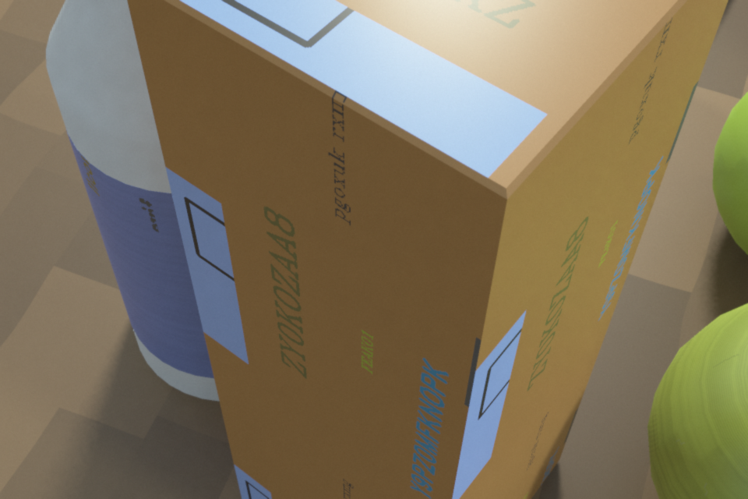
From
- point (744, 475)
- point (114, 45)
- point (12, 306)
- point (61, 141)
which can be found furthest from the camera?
point (61, 141)

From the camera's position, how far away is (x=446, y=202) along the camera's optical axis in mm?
137

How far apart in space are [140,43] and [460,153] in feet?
0.20

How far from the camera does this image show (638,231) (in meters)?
0.22

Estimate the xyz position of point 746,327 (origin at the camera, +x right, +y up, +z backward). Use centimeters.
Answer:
(9.7, -2.0, -27.0)

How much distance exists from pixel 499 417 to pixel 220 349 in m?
0.07

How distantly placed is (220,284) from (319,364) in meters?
0.03

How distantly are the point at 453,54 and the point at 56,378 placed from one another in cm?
23.3

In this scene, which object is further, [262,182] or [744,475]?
[744,475]

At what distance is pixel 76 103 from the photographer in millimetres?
236

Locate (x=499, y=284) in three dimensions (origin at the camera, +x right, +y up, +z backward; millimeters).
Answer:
(18, -5, -147)

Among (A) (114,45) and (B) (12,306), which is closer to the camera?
(A) (114,45)

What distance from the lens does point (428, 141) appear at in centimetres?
13.3

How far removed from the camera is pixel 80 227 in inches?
14.58

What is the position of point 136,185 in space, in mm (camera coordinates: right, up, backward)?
(-56, 15, -246)

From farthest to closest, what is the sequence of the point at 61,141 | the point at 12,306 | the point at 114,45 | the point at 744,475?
1. the point at 61,141
2. the point at 12,306
3. the point at 744,475
4. the point at 114,45

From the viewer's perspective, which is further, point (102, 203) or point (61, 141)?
point (61, 141)

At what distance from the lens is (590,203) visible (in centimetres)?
16.8

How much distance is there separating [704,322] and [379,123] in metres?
0.24

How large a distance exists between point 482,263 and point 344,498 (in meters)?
0.12

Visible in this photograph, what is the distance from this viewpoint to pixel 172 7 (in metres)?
0.15

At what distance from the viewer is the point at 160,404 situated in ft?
1.08

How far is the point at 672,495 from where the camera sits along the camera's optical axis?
0.27 meters
